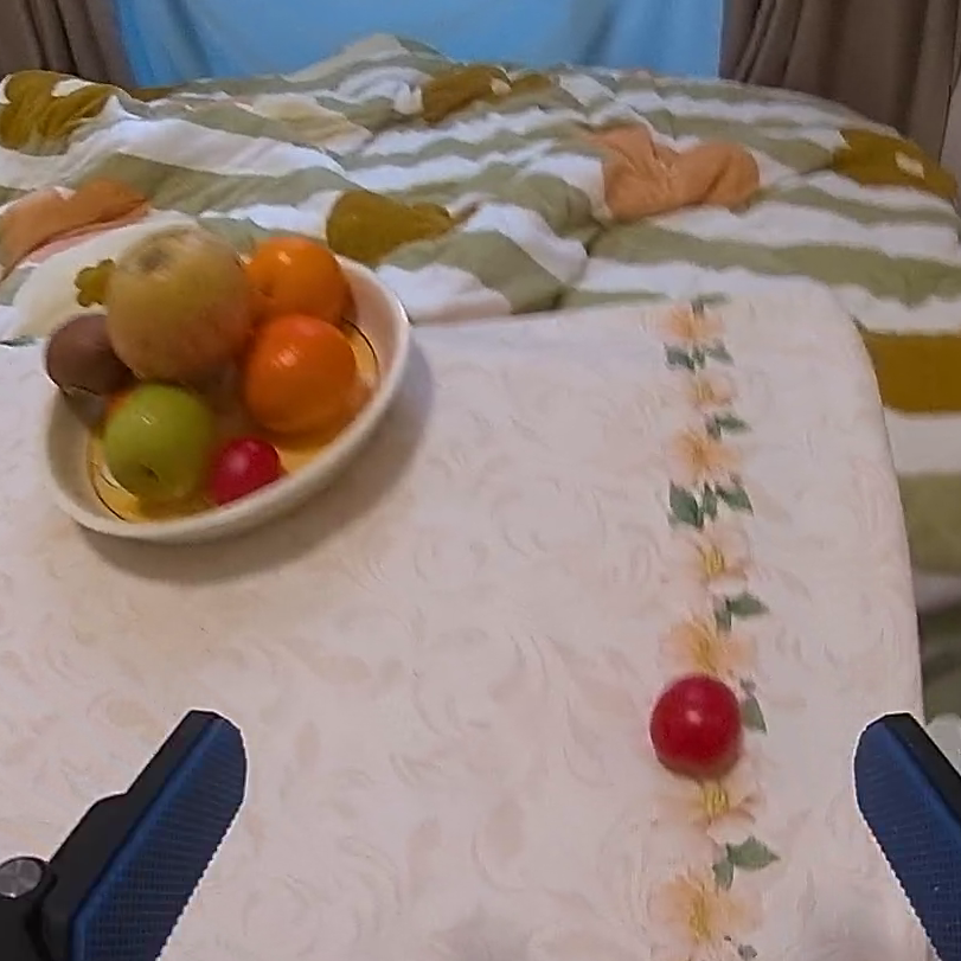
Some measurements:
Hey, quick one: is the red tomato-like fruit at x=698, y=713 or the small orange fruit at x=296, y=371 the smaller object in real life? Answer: The red tomato-like fruit
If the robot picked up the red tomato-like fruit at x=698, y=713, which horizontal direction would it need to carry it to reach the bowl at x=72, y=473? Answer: Left
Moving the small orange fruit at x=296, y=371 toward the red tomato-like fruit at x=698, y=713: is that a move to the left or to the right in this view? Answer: Right
